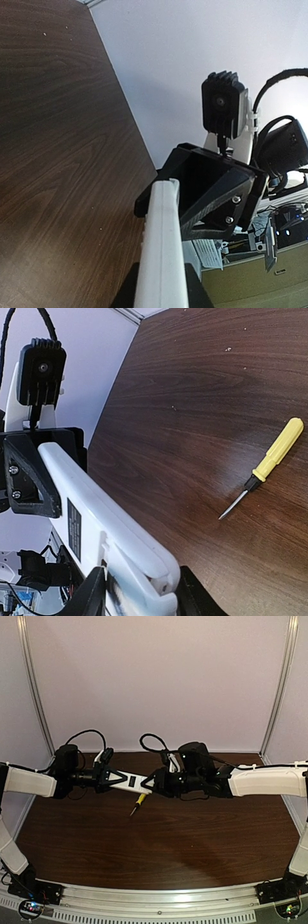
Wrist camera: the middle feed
Question: Which way should I jog the tool to line it up with the screwdriver at (x=266, y=465), left or right?
Answer: Right

Question: With 7 in more along my pointing direction, would I still be short of the screwdriver at (x=266, y=465)?
Answer: No

